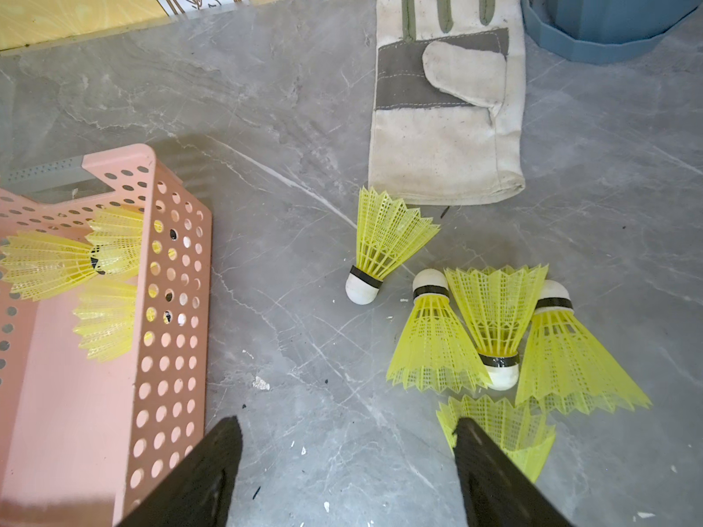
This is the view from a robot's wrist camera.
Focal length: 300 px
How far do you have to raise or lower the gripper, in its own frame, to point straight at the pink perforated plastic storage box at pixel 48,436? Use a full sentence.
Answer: Viewed through the wrist-mounted camera, the pink perforated plastic storage box is displaced vertically from the gripper's boresight by 0.157 metres down.
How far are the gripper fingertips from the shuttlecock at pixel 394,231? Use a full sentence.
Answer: The gap from the gripper tips to the shuttlecock at pixel 394,231 is around 0.142 metres.
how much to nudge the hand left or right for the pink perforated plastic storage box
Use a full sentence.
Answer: In the left-right direction, the pink perforated plastic storage box is displaced from the claw by 0.262 metres to the left.
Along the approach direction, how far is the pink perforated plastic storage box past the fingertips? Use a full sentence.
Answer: The approach depth from the fingertips to the pink perforated plastic storage box is about 0.109 metres.
